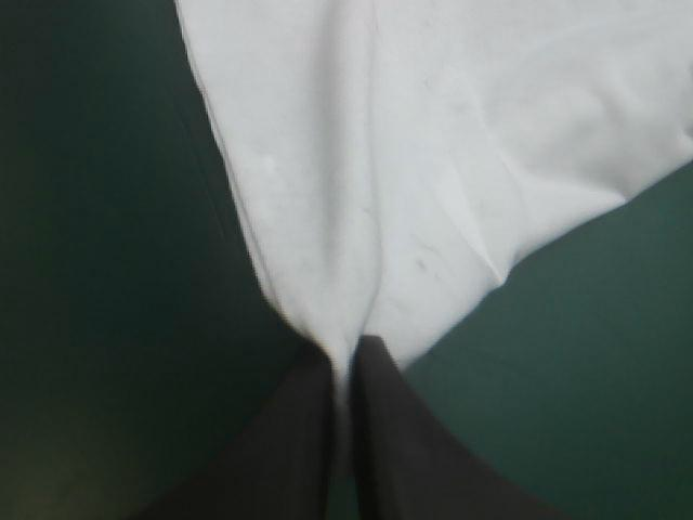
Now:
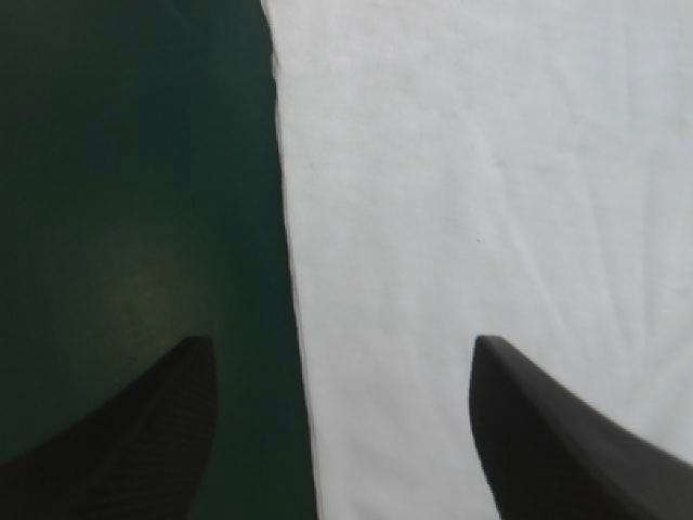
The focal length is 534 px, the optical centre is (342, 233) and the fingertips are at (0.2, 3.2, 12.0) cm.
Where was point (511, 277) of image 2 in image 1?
[399, 111]
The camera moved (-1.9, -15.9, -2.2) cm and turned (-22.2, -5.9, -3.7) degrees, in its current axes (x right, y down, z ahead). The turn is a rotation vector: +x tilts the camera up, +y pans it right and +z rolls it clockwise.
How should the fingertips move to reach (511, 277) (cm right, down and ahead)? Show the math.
Same point in image 1: (399, 111)
Lens distortion: small
Corrected for the turn = (399, 111) rotated by (22.2, 5.9, 3.7) degrees = (490, -140)
Shift in y = -140 - 277 = -417 px
Pixels from centre = -140 - 233 = -373 px
Depth = (focal length * move down - pixels from centre * move ahead) / shift = (534 * (-15.9) - (-373) * (-2.2)) / (-417) = (-8490.6 - 820.6) / (-417) = -9311.2 / (-417) = 22.3 cm
Right of the camera = (x - centre x) * depth / focal length = (511 - 342) * 22.3 / 534 = 7.1 cm
Down from the camera = (y - centre y) * depth / focal length = (277 - 233) * 22.3 / 534 = 1.8 cm
Offset = (right, down, depth) - fingertips = (7.1, 1.8, 22.3) - (0.2, 3.2, 12.0) = (6.9, -1.4, 10.3) cm
Is that point where the fingertips would close? no
